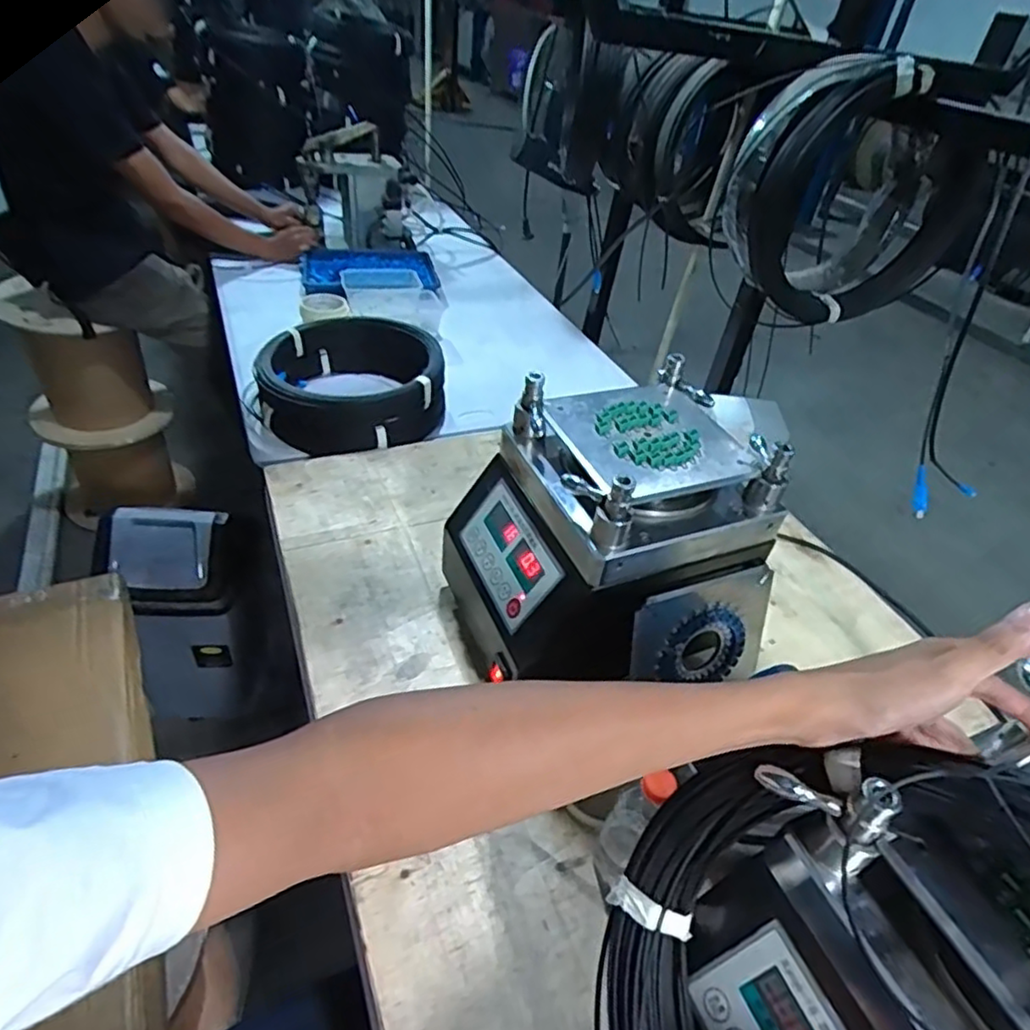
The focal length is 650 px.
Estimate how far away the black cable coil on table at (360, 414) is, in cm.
109.8
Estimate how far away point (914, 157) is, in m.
0.834
